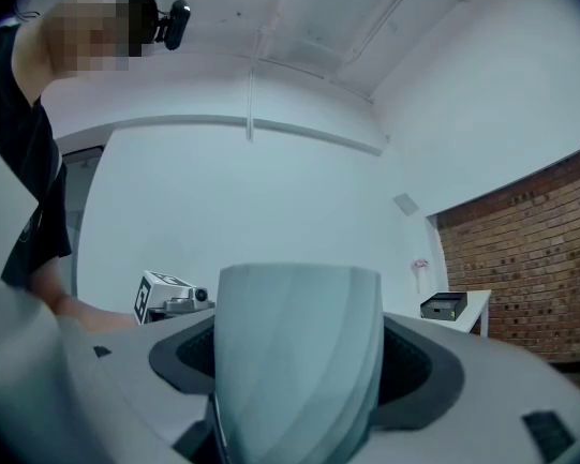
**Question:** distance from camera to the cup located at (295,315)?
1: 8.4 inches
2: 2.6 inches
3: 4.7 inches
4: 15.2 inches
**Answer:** 2

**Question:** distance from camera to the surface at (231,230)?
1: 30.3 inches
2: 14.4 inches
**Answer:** 1

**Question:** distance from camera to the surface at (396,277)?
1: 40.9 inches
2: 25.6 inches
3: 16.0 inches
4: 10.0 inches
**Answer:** 1

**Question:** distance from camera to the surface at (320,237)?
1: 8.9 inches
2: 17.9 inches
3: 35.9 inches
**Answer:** 3

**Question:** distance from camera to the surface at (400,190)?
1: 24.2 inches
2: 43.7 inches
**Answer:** 2

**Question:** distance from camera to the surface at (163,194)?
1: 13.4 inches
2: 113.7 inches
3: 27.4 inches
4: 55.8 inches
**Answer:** 3

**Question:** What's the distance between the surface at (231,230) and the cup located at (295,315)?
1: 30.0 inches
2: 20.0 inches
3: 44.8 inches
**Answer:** 1

